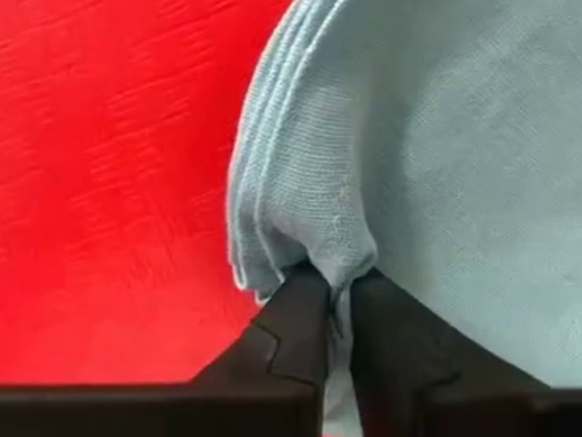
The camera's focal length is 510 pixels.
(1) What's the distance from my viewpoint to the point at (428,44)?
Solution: 9.7 centimetres
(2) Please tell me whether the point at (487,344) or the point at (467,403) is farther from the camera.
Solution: the point at (487,344)
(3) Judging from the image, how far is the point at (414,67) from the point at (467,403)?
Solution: 6.7 centimetres
